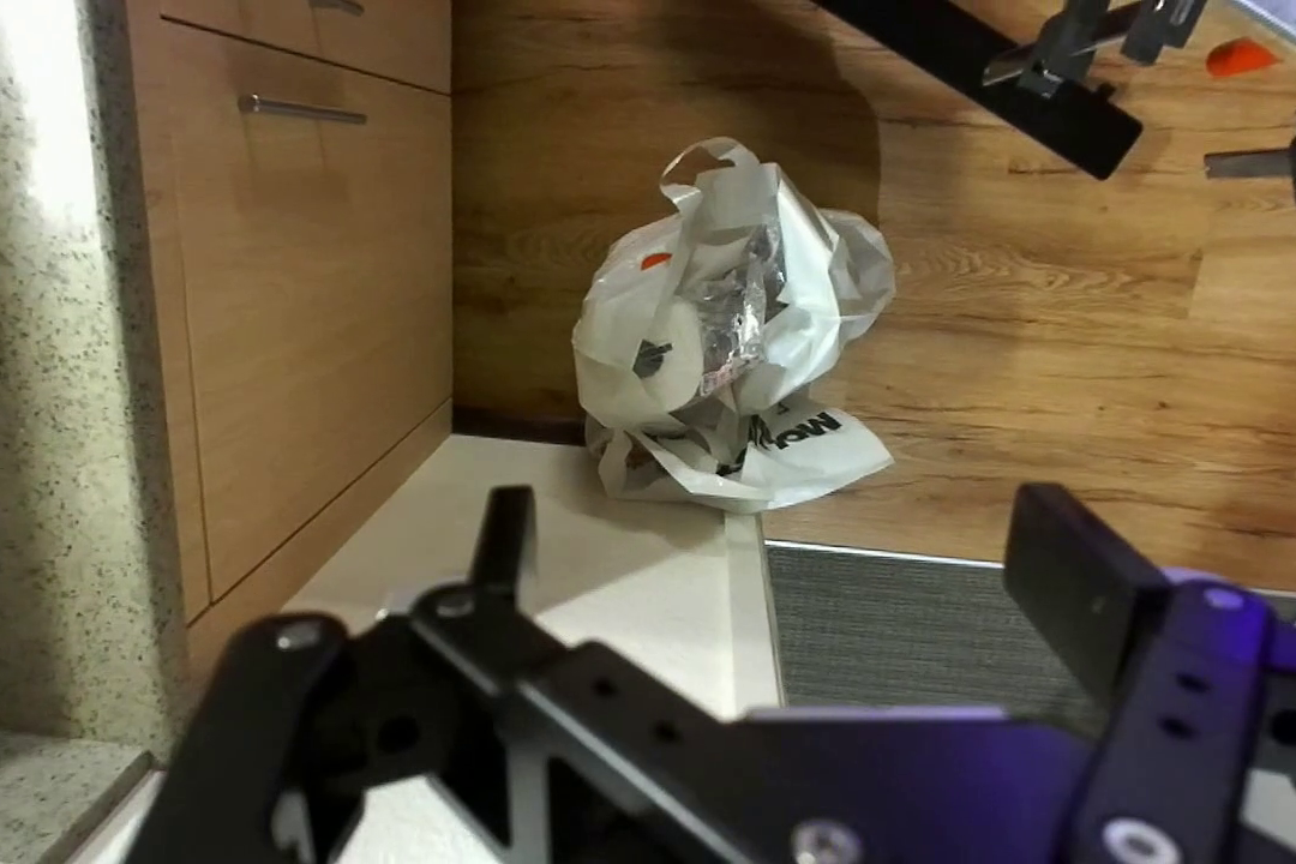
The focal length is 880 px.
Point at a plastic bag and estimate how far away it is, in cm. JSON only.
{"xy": [744, 286], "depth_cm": 105.5}
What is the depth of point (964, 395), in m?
1.497
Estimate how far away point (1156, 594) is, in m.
0.126
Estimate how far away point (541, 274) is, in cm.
144.4
